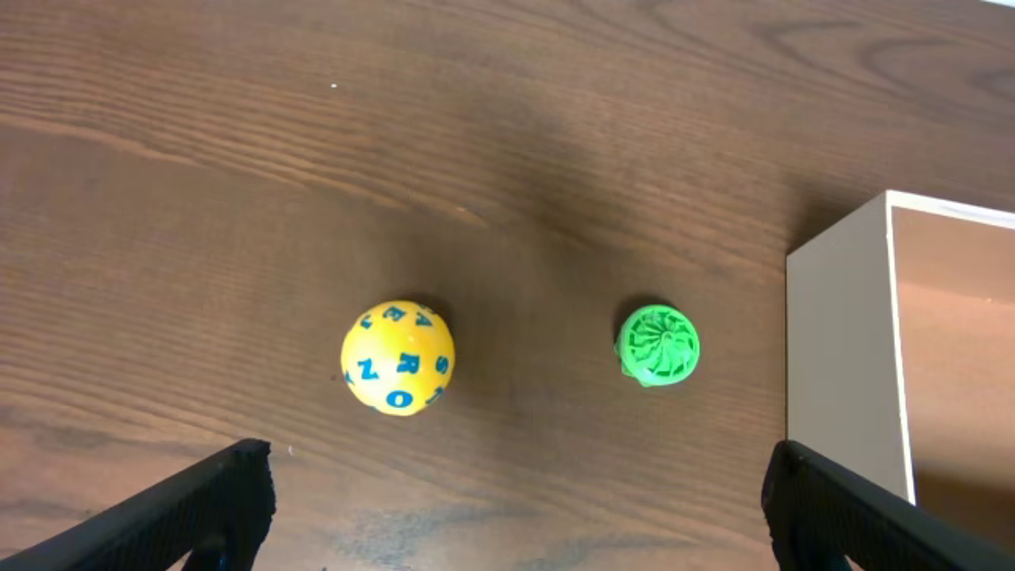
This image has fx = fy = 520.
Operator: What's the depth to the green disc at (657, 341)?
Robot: around 32.6 cm
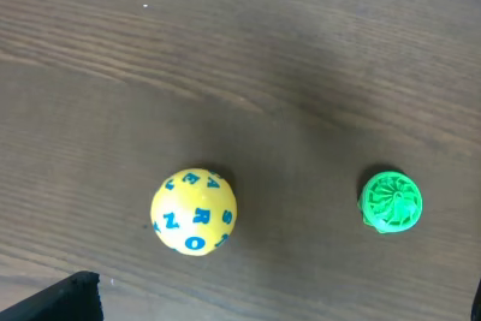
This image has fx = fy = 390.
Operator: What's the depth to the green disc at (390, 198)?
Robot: around 32.7 cm
